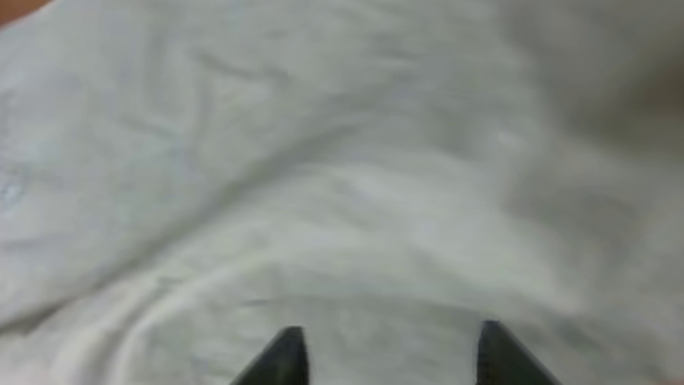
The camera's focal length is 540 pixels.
In camera coordinates, the spot at pixel <395, 157> has a depth of 25.9 cm.
Between the spot at pixel <153, 50> and the spot at pixel <600, 175>, the greater distance from the camera belongs to the spot at pixel <153, 50>.
Comparing the spot at pixel <114, 175> with the spot at pixel <7, 4>, the object at greater depth is the spot at pixel <7, 4>.
From the spot at pixel <600, 175> to the spot at pixel <395, 157> it is 9.4 cm.
The spot at pixel <66, 132> sits 36.5 cm from the camera.
From where the picture was taken, the spot at pixel <50, 219> is about 36.6 cm away.
